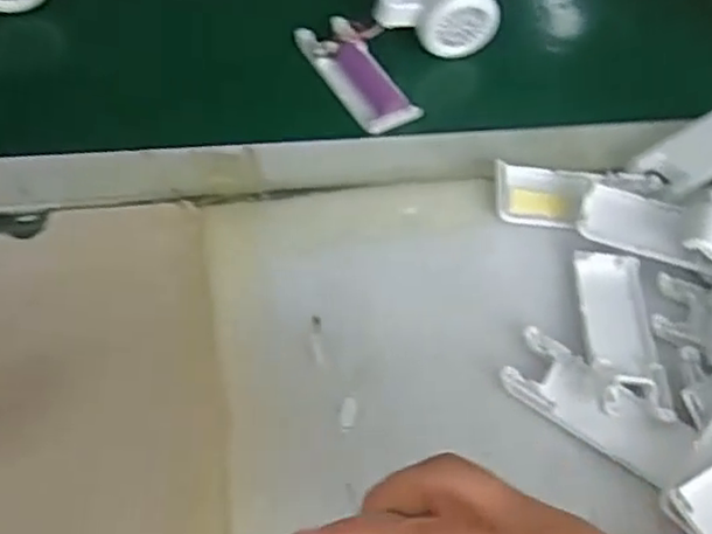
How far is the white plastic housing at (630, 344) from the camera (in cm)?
44.4
